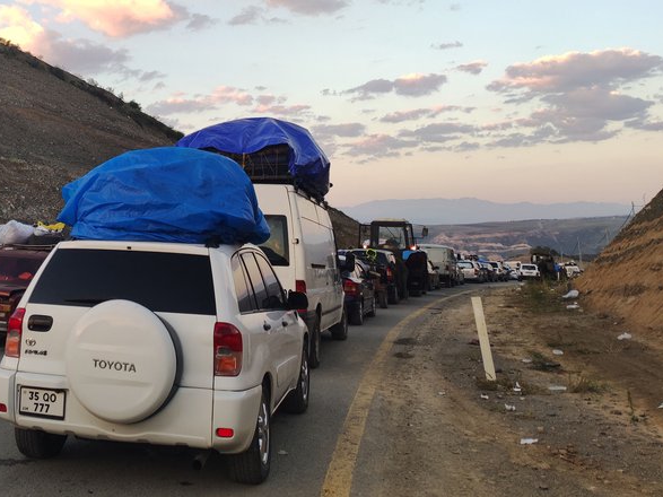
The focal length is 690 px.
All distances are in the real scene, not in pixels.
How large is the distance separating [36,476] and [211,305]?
5.86ft

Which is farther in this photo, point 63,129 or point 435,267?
point 63,129

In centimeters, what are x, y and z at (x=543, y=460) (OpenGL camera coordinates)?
(174, -174, -568)

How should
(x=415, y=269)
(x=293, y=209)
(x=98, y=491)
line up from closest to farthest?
(x=98, y=491) → (x=293, y=209) → (x=415, y=269)

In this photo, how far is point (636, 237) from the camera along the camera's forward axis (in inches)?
867

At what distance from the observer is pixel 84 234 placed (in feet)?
17.0

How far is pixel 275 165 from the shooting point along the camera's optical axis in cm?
1079

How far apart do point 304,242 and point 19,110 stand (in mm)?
39675

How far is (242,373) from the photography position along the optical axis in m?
4.45

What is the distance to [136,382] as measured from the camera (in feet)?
13.8

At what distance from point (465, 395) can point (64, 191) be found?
16.6 feet

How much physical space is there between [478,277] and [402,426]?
144ft

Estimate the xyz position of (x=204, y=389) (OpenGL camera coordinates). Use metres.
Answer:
(-0.79, -0.88, -4.32)

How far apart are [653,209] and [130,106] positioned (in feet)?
165

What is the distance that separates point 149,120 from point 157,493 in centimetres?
6031

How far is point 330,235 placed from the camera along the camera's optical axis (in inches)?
467

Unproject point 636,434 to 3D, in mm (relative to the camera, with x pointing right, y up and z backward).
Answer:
(2877, -1753, -6533)

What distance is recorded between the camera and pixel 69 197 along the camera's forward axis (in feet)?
18.9

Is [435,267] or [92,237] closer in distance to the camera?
[92,237]

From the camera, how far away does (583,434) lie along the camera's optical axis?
21.4 ft

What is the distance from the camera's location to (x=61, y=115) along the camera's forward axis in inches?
1829

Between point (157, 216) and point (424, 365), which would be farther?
point (424, 365)

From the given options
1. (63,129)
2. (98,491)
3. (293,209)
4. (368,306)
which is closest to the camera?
(98,491)
